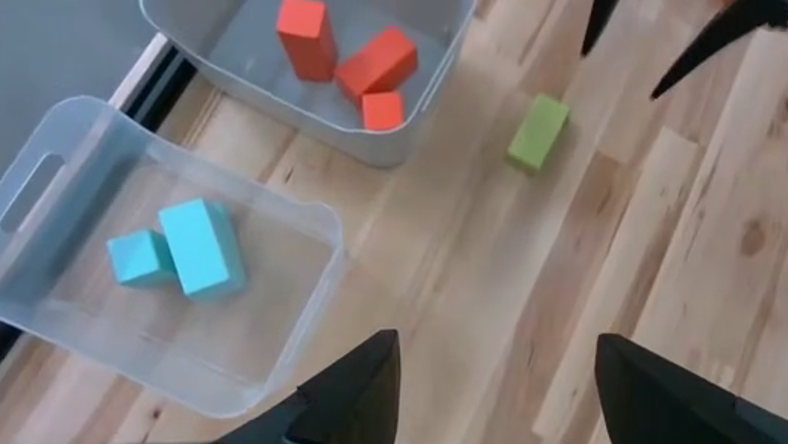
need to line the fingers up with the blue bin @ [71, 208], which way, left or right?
left

